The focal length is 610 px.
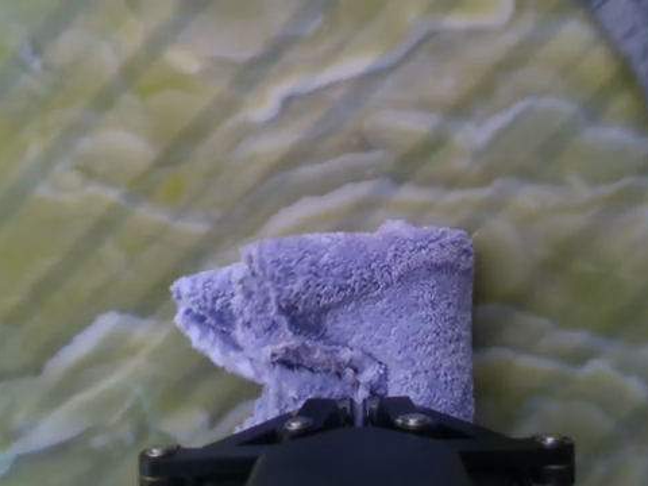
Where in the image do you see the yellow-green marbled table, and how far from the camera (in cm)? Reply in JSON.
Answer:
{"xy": [135, 161], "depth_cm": 29.1}

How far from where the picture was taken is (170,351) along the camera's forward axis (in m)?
0.30

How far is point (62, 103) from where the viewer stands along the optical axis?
11.49 inches

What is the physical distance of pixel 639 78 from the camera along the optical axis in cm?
25.9

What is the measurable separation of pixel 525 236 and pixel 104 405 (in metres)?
0.22

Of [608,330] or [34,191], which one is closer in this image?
[608,330]

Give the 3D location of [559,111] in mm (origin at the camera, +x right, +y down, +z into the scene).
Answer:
(106, -59, 267)

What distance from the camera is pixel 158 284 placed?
29.6cm

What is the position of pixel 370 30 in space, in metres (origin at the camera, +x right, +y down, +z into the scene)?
(0.021, -0.096, 0.273)

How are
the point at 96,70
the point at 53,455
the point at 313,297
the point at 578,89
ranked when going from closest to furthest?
the point at 313,297 < the point at 578,89 < the point at 96,70 < the point at 53,455

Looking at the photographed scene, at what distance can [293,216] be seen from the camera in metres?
0.29

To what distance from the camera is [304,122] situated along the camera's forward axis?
0.921 ft

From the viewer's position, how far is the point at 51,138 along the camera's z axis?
0.29 m

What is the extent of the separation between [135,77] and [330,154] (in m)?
0.10

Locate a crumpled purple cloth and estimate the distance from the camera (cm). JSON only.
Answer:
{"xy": [343, 320], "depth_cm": 22.3}

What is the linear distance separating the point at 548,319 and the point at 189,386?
6.81 inches

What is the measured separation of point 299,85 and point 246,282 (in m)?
0.10

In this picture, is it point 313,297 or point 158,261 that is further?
point 158,261

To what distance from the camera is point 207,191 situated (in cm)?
28.9
